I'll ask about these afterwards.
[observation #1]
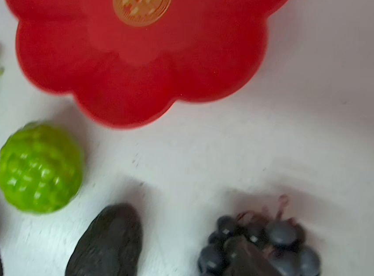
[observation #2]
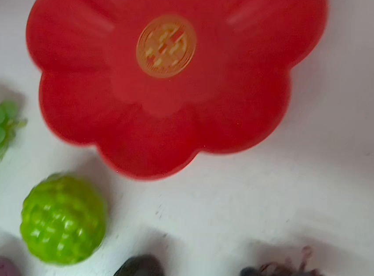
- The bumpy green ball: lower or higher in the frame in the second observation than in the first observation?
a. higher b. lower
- b
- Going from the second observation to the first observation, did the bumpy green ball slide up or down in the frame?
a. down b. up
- b
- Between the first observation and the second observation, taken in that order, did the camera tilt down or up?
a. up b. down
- a
